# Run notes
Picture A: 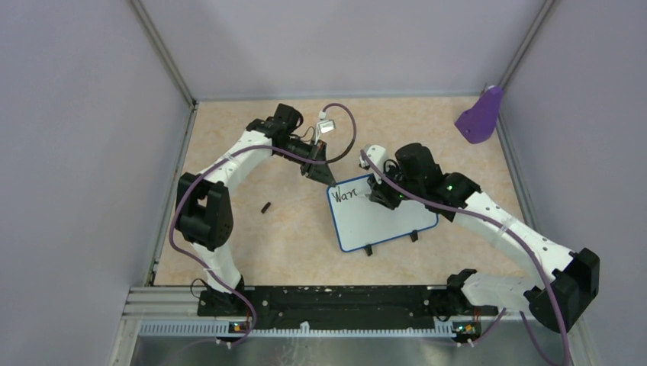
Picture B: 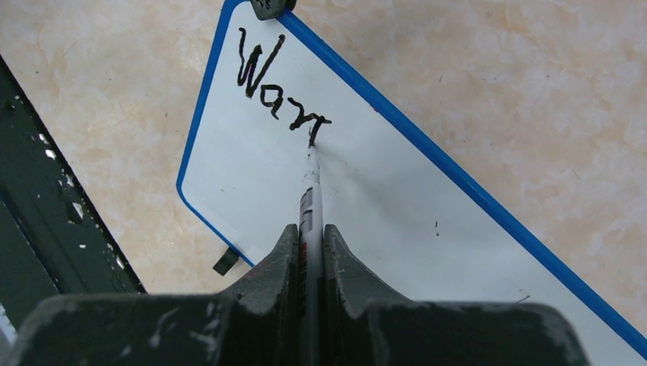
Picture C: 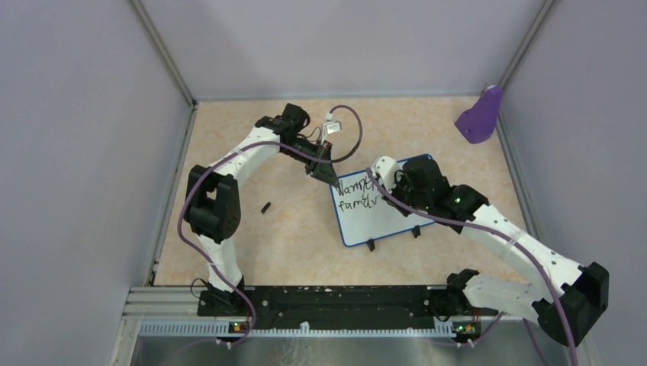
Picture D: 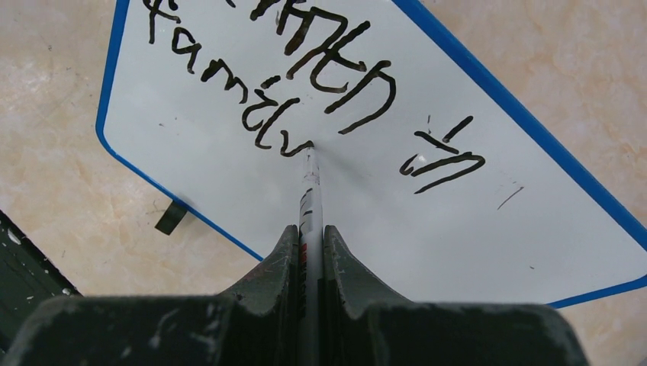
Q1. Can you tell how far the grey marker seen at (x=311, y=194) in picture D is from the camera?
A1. approximately 150 millimeters

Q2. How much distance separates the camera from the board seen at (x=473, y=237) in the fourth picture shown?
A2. approximately 184 millimeters

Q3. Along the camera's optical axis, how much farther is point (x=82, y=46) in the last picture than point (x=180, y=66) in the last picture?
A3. approximately 83 millimeters

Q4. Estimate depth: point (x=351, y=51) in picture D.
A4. approximately 141 millimeters

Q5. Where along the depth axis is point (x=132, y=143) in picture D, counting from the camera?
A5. approximately 226 millimeters

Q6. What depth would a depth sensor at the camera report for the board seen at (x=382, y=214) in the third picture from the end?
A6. approximately 183 millimeters

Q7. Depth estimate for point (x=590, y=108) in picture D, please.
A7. approximately 357 millimeters

